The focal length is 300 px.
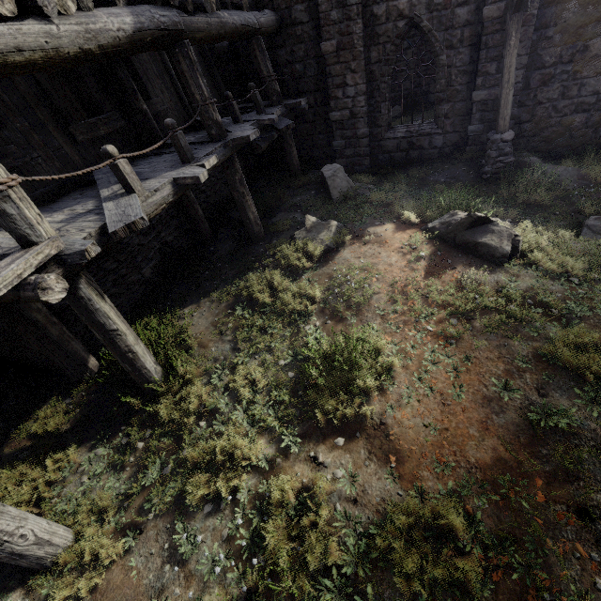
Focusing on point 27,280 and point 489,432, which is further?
point 489,432

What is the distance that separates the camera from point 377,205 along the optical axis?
26.6 ft

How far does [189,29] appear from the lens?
6.09 metres

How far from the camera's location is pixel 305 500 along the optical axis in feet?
12.0

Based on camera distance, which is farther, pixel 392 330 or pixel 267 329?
pixel 267 329

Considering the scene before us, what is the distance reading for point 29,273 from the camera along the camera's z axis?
3326mm

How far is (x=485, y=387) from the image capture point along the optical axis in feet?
13.4

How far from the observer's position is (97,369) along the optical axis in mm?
6184

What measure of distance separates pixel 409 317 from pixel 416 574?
338 centimetres

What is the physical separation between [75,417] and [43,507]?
1487 mm

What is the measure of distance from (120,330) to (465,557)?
16.4ft

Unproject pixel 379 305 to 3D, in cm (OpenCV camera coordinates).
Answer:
(147, 10, 556)

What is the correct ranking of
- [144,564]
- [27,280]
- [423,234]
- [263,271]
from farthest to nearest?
[263,271] → [423,234] → [144,564] → [27,280]

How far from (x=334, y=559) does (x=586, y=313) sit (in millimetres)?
4688

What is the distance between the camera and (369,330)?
205 inches

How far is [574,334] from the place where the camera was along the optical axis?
4059mm

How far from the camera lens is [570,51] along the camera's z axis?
8742mm

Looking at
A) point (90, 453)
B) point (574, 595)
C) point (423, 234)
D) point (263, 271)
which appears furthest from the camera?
point (263, 271)

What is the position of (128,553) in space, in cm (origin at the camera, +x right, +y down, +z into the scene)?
(-215, 316, 375)

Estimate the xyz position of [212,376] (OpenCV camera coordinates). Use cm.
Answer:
(-155, 134, 531)

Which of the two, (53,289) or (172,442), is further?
(172,442)

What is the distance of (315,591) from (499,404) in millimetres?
3033

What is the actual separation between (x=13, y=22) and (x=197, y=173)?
2.61m
